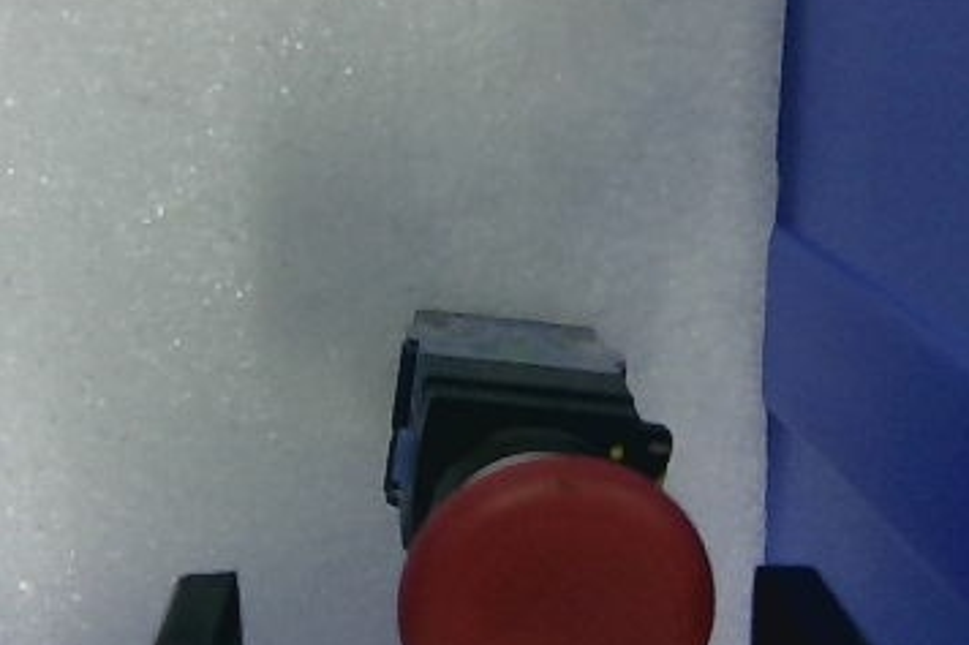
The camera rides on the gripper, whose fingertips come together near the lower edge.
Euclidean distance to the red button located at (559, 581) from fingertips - 19 millimeters.
